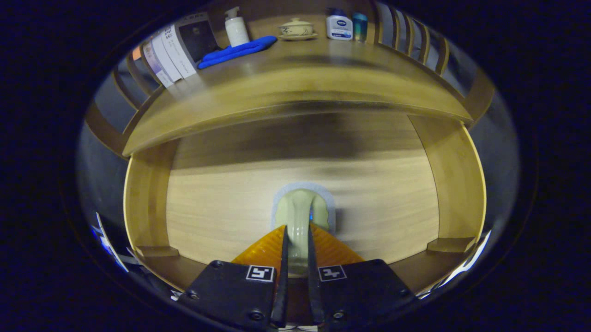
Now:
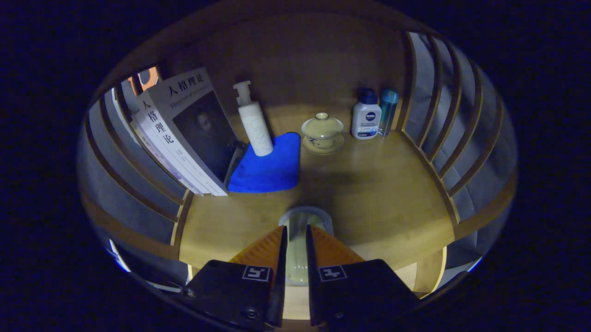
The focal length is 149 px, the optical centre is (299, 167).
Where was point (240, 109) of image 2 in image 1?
[226, 21]
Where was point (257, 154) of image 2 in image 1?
[234, 45]
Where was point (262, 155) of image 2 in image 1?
[238, 47]
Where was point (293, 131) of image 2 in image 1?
[270, 35]
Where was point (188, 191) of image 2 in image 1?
[161, 85]
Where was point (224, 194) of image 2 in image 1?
[193, 72]
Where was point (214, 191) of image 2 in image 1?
[185, 72]
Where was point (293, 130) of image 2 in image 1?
[271, 34]
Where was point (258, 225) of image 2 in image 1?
[214, 75]
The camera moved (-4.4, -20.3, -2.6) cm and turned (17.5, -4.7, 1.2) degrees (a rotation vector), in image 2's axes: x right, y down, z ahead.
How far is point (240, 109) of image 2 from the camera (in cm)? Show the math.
In image 1: (226, 21)
Lens distortion: too large to triangulate
Depth: about 24.3 cm
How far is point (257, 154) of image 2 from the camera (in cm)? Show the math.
In image 1: (234, 45)
Lens distortion: too large to triangulate
Depth: about 31.3 cm
